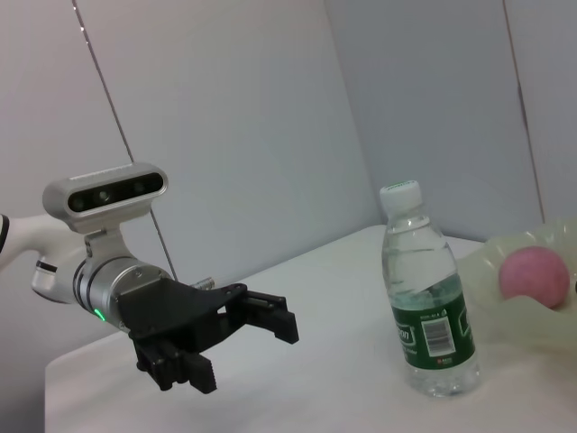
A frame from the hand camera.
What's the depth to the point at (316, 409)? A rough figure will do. From the lens, the point at (316, 409) is about 489 millimetres away.
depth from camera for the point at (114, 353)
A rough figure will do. From where the picture was taken, the point at (114, 353) is about 758 millimetres away.
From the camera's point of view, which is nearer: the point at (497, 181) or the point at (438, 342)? In this photo, of the point at (497, 181) and the point at (438, 342), the one closer to the camera is the point at (438, 342).
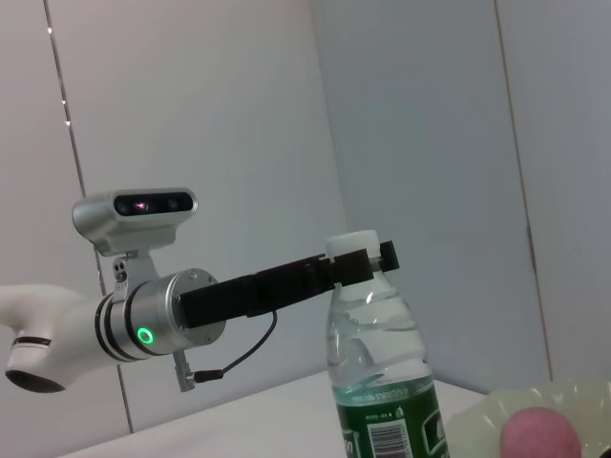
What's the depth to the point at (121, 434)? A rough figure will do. From the lens, the point at (121, 434) is about 789 millimetres away.
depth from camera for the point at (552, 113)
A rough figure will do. From where the picture was taken, the point at (552, 113) is about 559 millimetres away.
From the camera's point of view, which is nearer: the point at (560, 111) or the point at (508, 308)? In this photo, of the point at (560, 111) and the point at (508, 308), the one closer to the camera is the point at (560, 111).
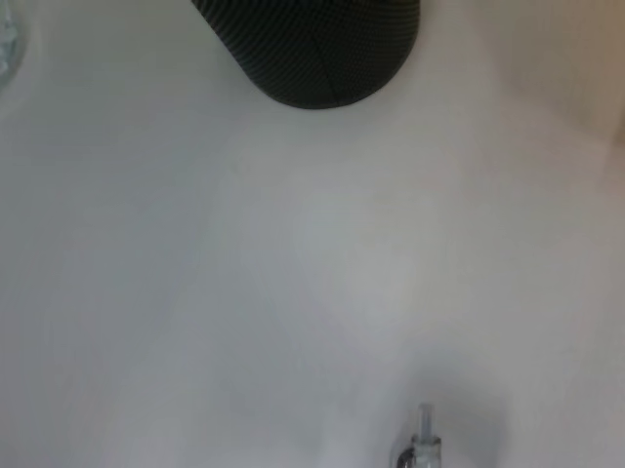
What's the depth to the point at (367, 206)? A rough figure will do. From the lens, the point at (367, 206) is about 235 millimetres away.
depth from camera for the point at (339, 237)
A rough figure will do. From where the picture was taken, the point at (339, 237) is about 236 millimetres away.
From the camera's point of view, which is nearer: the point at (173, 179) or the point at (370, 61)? In this photo, of the point at (173, 179) and the point at (370, 61), the one closer to the camera is the point at (370, 61).
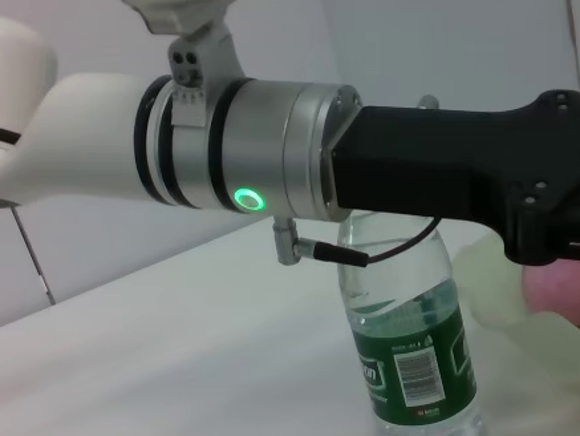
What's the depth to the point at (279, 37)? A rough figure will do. From the lens, the point at (279, 37) is about 914 millimetres away.
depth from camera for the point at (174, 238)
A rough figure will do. From where the picture was taken, the point at (174, 238) is about 900 millimetres away.
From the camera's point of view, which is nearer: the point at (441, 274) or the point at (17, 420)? In this photo, of the point at (441, 274) and the point at (17, 420), the one closer to the camera is the point at (441, 274).
